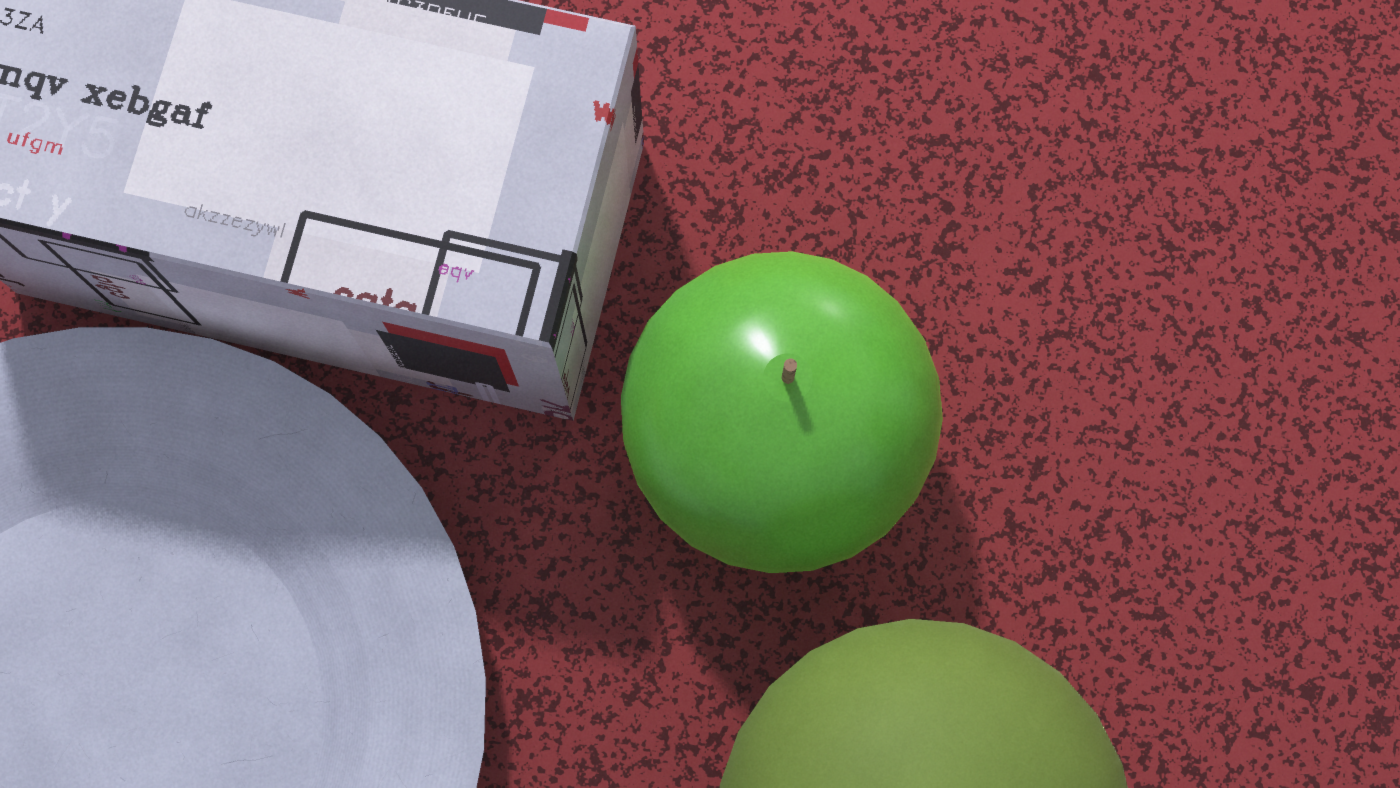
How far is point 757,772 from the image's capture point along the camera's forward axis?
1.150ft

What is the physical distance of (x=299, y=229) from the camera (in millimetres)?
365

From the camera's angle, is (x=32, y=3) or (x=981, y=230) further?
(x=981, y=230)

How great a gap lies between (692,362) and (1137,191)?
0.429 feet

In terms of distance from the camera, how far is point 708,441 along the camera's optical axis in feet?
1.201

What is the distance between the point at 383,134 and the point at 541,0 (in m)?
0.093

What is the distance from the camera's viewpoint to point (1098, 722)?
35.8cm

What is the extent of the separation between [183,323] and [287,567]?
6.0 centimetres

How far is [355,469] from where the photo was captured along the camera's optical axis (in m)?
0.408

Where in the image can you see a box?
(328, 178)

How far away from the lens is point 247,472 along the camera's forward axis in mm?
412

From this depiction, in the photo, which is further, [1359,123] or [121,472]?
[1359,123]

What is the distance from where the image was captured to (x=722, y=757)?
1.340 feet

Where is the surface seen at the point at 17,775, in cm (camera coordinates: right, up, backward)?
(-14.6, -8.2, -40.3)

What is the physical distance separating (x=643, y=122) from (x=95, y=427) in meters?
0.142

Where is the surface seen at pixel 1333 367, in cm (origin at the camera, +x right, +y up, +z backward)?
(14.5, 0.6, -42.9)

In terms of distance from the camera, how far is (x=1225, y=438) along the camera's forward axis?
1.394 feet

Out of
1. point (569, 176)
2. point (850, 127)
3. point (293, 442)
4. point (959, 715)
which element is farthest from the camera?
point (850, 127)
